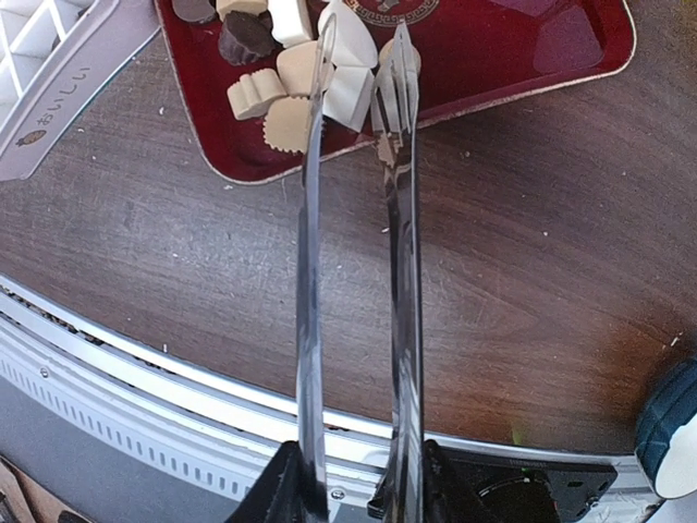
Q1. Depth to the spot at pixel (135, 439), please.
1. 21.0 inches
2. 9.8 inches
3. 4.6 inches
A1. 2.

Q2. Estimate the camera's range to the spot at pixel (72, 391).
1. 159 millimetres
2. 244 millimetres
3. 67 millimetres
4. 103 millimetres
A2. 2.

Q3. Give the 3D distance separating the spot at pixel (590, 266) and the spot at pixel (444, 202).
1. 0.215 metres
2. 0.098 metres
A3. 2.

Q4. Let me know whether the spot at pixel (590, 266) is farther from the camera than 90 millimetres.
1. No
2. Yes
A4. 2.

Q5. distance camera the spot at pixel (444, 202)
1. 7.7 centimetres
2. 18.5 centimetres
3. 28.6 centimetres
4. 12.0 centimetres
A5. 2.

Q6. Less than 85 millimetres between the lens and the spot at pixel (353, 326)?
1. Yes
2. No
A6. 2.

